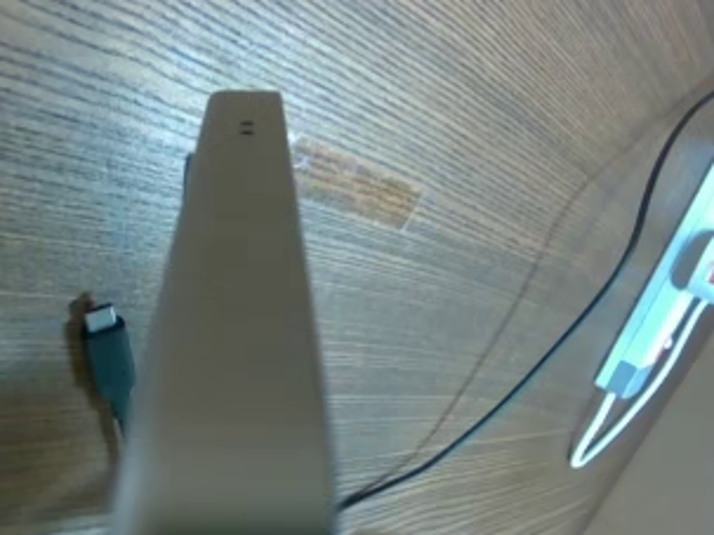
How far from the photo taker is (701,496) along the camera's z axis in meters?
0.928

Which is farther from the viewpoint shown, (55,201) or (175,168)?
(175,168)

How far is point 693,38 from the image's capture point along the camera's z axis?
0.441 m

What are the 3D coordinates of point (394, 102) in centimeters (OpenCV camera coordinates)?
(1.1, -5.4, 26.1)

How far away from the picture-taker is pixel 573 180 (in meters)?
0.409

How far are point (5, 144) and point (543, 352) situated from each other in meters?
0.407

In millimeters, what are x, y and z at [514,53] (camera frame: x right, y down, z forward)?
(58, -81, 306)

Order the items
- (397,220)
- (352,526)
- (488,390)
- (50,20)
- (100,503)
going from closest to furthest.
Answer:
1. (50,20)
2. (100,503)
3. (397,220)
4. (352,526)
5. (488,390)

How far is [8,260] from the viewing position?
172 mm

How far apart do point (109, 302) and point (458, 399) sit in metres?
0.269

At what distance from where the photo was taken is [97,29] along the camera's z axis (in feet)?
0.542

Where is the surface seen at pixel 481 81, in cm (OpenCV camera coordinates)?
(4.5, -6.8, 29.7)

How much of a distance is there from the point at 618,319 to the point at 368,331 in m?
0.343

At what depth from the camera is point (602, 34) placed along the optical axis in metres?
0.356

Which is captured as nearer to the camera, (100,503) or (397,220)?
(100,503)

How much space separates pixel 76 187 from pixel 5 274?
0.088 feet

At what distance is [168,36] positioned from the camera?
7.11 inches

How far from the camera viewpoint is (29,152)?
0.165m

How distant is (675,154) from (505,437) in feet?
0.692

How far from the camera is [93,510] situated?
0.236 metres

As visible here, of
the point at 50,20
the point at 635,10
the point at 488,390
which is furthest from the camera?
the point at 488,390

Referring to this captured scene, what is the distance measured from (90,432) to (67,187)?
0.268 feet

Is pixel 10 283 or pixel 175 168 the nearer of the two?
pixel 10 283
